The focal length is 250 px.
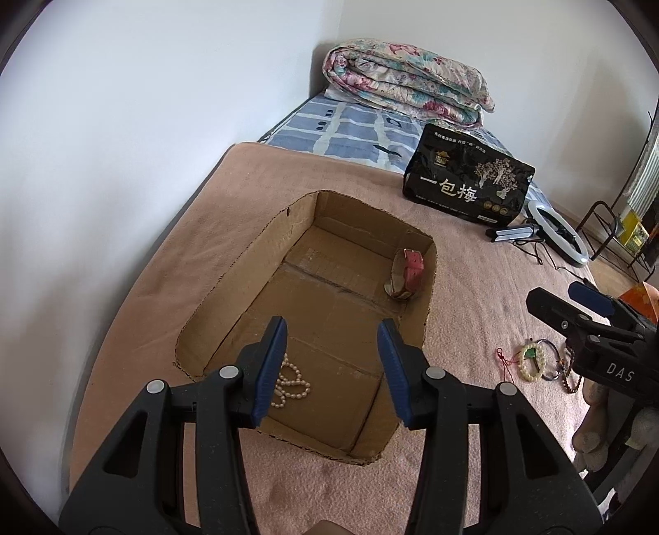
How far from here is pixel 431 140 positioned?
36.3 centimetres

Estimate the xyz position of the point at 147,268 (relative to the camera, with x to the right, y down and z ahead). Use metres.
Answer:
(-0.233, 0.012, 0.262)

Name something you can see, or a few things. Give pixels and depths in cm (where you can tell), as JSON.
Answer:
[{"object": "pink watch strap", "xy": [408, 273], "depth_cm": 25.6}, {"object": "cream bead bracelet", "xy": [532, 359]}, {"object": "folded floral quilt", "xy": [408, 78], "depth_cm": 80.2}, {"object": "ring light", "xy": [562, 234]}, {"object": "white wall", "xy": [124, 123]}, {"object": "open cardboard box", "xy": [246, 262], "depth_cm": 23.4}]

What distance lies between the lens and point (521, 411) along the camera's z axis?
49 millimetres

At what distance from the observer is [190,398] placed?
0.07 metres

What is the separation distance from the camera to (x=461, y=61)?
980 mm

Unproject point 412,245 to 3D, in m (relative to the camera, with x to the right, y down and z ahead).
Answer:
(0.103, -0.018, 0.307)

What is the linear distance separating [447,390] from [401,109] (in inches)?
43.59

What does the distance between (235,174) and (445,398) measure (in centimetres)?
44.7

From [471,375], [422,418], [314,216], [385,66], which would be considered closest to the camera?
[422,418]

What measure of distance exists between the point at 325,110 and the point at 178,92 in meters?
0.68

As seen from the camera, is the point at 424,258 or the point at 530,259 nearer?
the point at 424,258

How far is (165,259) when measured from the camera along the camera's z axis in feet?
0.91

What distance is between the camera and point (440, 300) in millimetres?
308

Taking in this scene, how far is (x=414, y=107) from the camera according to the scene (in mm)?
890

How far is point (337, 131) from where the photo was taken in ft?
2.18

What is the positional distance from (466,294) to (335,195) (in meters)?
0.23

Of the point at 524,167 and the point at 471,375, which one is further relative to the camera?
the point at 524,167
